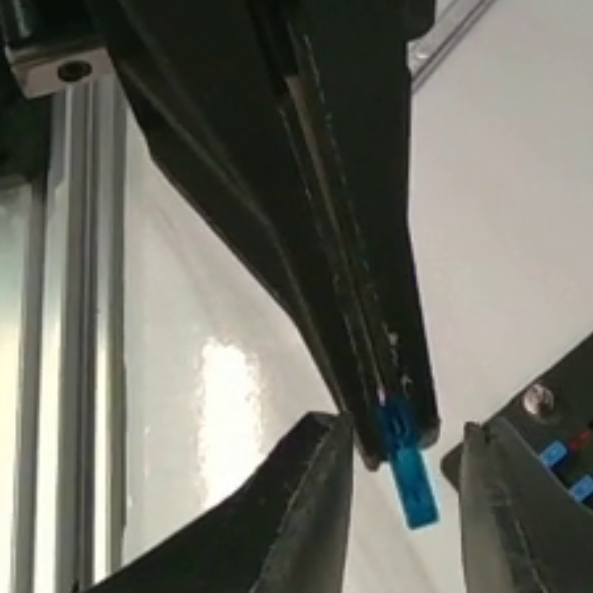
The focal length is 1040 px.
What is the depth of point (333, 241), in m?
0.157
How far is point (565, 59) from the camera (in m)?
0.415
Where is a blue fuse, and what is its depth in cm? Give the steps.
Location: (407, 465)
Edges: (390, 402), (425, 526)
Apparent span = √((425 - 390)² + (526 - 402)²) = 129 px
True span ≈ 2.0 cm
Depth = focal length · true span / apparent span = 1040 · 2.0 / 129 = 16.1 cm
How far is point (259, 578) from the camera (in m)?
0.086
